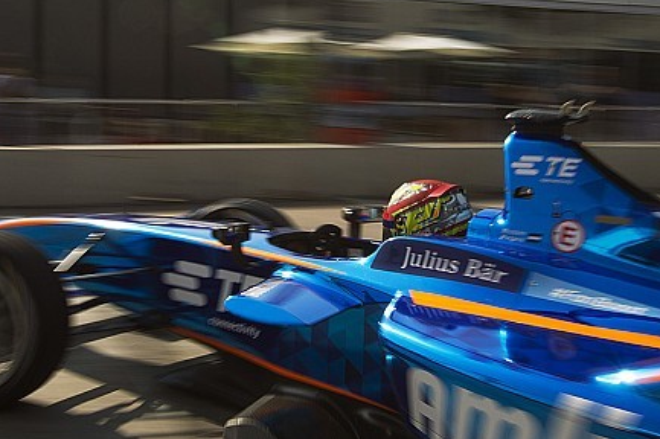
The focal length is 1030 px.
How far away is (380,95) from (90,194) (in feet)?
15.1

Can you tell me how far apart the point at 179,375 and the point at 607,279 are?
1938mm

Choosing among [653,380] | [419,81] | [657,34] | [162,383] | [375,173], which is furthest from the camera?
[657,34]

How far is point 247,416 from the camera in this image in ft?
12.0

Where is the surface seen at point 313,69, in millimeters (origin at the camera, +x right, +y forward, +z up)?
(-225, 14052, 2043)

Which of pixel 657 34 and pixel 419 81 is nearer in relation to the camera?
pixel 419 81

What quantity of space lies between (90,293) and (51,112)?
7281 mm

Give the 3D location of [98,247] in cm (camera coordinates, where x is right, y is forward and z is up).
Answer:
(-107, 482, -13)

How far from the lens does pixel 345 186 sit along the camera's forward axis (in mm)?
12719

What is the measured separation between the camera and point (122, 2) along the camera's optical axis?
19.3 m

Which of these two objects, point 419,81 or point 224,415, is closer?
point 224,415

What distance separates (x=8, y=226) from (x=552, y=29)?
16918mm

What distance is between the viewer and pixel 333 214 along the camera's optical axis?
11.2m

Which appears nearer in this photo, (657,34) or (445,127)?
(445,127)

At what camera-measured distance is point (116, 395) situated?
4.57m

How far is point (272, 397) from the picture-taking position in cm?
382

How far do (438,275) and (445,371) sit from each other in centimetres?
73

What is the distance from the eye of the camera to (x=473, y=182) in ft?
44.6

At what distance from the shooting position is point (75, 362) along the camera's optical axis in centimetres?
507

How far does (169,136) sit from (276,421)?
29.0ft

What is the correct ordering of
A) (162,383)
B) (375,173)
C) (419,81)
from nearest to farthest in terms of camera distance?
(162,383) < (375,173) < (419,81)

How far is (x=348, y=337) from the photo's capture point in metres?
3.79

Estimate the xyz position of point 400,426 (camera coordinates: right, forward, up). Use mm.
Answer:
(238, 3497, -698)
